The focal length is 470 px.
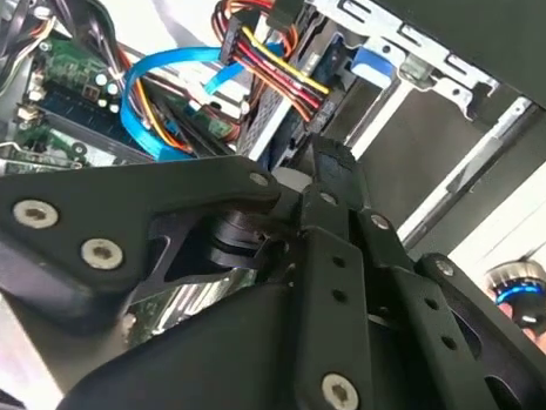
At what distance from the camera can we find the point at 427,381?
0.08 m

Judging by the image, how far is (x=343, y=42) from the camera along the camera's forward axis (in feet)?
0.62

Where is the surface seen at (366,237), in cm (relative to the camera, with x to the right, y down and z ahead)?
(2.4, 0.9, 12.1)

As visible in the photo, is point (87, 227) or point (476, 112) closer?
point (87, 227)

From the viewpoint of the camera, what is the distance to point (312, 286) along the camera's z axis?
3.16 inches

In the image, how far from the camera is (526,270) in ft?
1.49

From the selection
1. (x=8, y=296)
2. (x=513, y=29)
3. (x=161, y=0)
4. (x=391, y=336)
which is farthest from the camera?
(x=161, y=0)

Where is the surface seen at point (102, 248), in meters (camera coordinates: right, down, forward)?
(-0.026, 0.007, 0.073)

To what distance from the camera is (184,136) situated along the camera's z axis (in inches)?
11.86

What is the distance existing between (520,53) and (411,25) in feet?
0.14

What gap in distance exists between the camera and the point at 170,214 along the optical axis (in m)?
0.09

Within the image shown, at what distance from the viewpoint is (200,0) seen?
323 mm

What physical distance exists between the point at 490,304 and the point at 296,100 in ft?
0.40

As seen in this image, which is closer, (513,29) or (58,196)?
(58,196)

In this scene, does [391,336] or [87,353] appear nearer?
[87,353]

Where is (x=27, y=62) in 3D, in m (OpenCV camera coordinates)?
(-0.181, -0.105, 0.345)

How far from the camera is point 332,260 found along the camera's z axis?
90 millimetres

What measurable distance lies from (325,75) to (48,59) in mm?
235

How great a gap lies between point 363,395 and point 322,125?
15.6cm

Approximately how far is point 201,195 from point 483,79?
0.434 ft

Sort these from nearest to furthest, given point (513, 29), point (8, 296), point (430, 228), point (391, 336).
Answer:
point (8, 296)
point (391, 336)
point (513, 29)
point (430, 228)

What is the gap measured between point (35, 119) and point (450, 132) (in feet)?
0.96

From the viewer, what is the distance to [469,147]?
20.9cm
